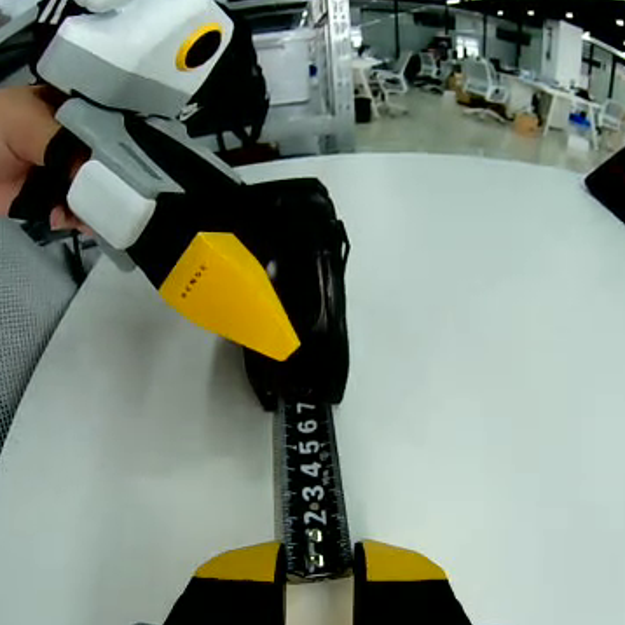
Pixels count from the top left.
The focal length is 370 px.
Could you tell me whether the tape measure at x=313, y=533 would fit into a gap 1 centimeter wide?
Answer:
Nope.
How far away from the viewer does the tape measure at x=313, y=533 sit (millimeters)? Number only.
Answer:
112
